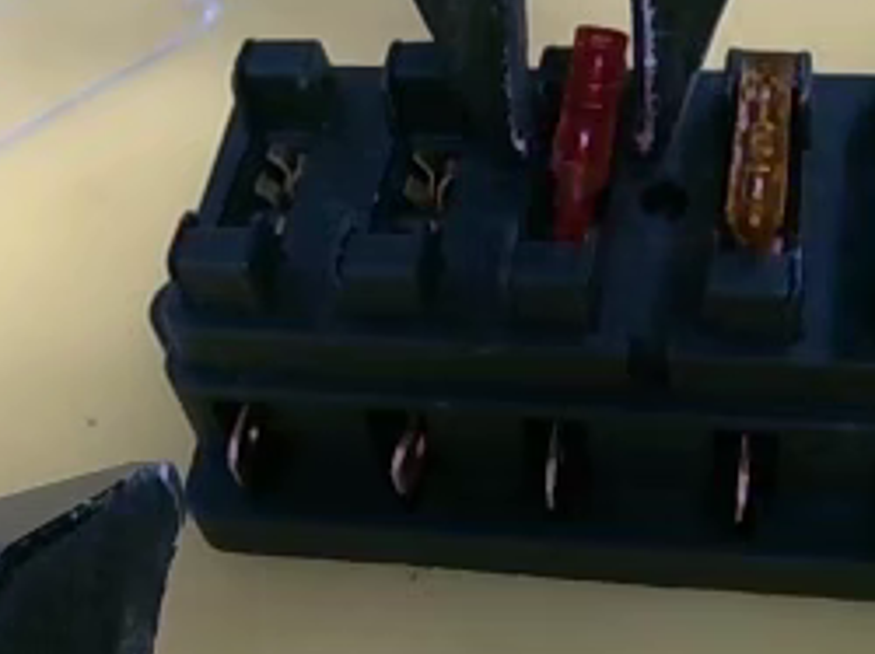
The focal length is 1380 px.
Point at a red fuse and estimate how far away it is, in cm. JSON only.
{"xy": [582, 141], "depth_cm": 12.7}
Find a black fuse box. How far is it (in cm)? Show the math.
Position in the image: (421, 382)
Opposite edges: (685, 582), (723, 76)
Size in the image = √((723 - 685)² + (582 - 76)²) = 507 px
True size ≈ 5.0 cm
Depth = focal length × true size / size in the image = 1380 × 5.0 / 507 = 13.6 cm
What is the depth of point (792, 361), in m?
0.119
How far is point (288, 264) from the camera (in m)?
0.128
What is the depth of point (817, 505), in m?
0.132
